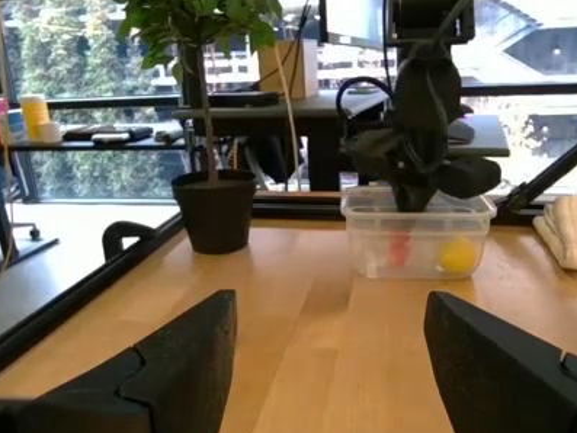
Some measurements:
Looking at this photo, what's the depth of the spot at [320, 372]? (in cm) 38.8 cm
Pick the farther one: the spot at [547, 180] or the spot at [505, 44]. The spot at [505, 44]
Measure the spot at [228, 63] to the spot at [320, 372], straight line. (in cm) 95.6 cm
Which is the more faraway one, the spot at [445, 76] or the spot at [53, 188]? The spot at [53, 188]
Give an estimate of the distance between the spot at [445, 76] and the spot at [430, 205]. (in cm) 18.0 cm
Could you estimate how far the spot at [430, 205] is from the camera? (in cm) 57.0 cm
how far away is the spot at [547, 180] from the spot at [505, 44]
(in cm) 225.9 cm
